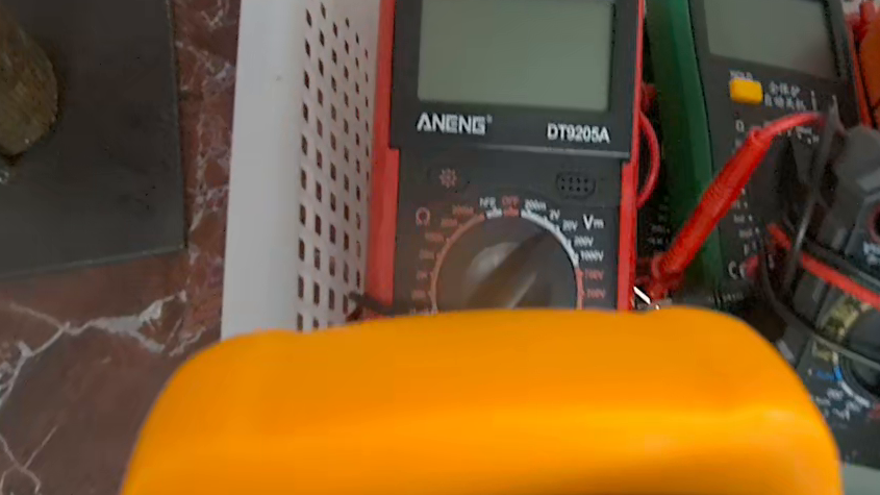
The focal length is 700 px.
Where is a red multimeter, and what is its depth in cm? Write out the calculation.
Position in the image: (505, 22)
Opposite edges: (376, 121), (634, 132)
Size in the image = √((634 - 376)² + (132 - 121)²) = 258 px
Physical size ≈ 8.2 cm
Distance = focal length · physical size / size in the image = 700 · 8.2 / 258 = 22.2 cm
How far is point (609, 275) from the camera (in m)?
0.224
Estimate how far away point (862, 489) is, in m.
0.204
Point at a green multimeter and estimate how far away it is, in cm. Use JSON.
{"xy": [748, 31], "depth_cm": 27.8}
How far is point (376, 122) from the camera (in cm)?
22.2
